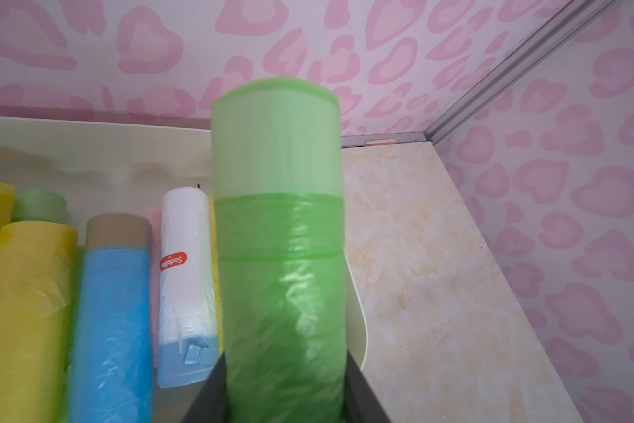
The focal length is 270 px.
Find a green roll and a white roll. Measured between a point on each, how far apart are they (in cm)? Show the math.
Green roll: pixel (277, 171), depth ≈ 5.5 cm
White roll: pixel (188, 297), depth ≈ 20.5 cm
Offset in the image plane ≈ 10.4 cm
Depth offset = 20.5 - 5.5 = 15.0 cm
Straight-line distance = √(offset in the image plane² + depth offset²) = √(10.4² + 15.0²) = 18.3 cm
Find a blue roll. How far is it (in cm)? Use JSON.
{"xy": [111, 368], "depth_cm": 17.7}
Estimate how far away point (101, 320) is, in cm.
18.5
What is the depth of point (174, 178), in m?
0.322
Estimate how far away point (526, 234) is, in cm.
48.0
